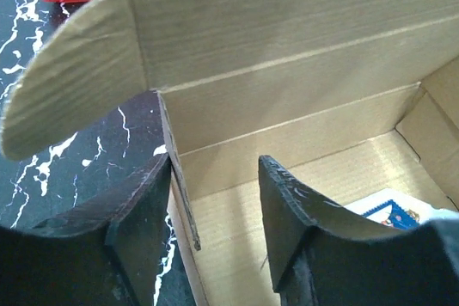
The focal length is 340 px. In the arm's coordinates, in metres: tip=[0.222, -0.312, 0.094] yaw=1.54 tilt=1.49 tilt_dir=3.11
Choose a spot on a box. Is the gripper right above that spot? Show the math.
Box: pixel (331, 60)
Going straight down, the gripper lands at: (212, 163)
Gap right in the picture ≈ 0.050 m
Gap up in the picture ≈ 0.033 m
Picture right, in the arm's axes = (cos(yaw), sin(yaw)) = (cos(1.54), sin(1.54)) = (0.031, 1.000)
Picture up, in the arm's axes = (-sin(yaw), cos(yaw)) = (-1.000, 0.031)
Move = gap right · picture right + gap up · picture up = 0.050 · (0.031, 1.000) + 0.033 · (-1.000, 0.031) = (-0.031, 0.051) m
Goal = tip + move = (0.222, -0.312) + (-0.031, 0.051) = (0.191, -0.261) m
Distance to move = √((-0.031)² + 0.051²) = 0.060 m
Lined up (within 0.02 m)? 0.060 ≥ 0.02, so no
